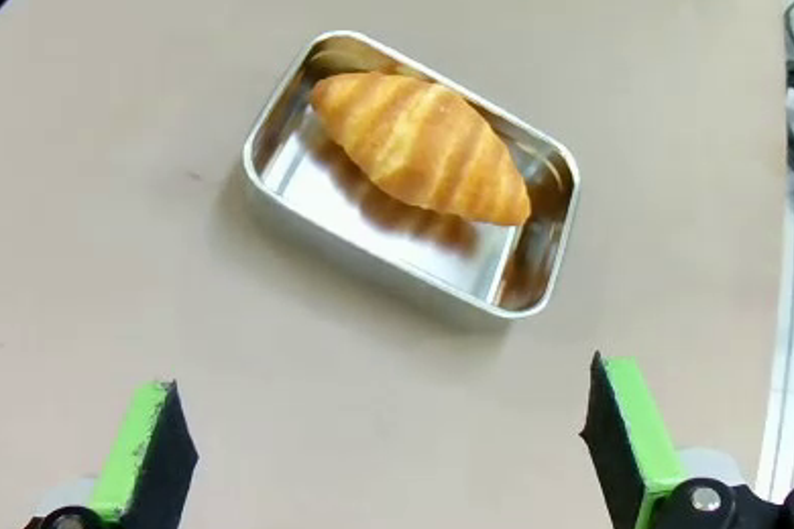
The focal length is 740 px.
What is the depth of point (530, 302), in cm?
41.1
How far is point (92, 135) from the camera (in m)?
0.413
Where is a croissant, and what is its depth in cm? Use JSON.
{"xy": [414, 135], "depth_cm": 42.0}
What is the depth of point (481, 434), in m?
0.399
